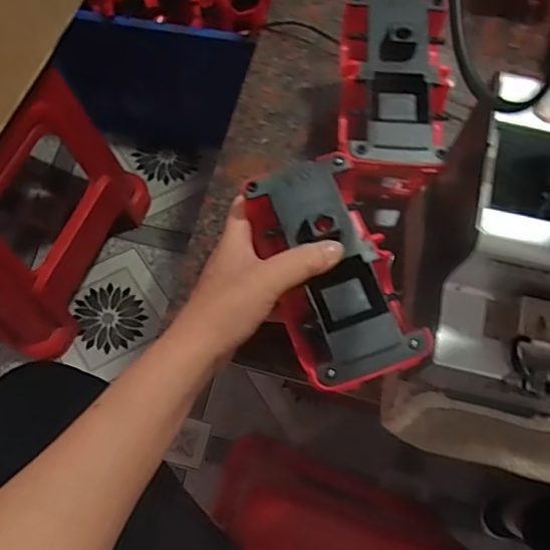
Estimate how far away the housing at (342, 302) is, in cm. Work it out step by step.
Endpoints: (280, 170), (380, 376)
Real span ≈ 15.2 cm
Span in pixels = √((380 - 280)² + (376 - 170)²) = 229 px
Focal length ≈ 570 px
Distance from the camera = focal length × real span / span in pixels = 570 × 15.2 / 229 = 37.8 cm
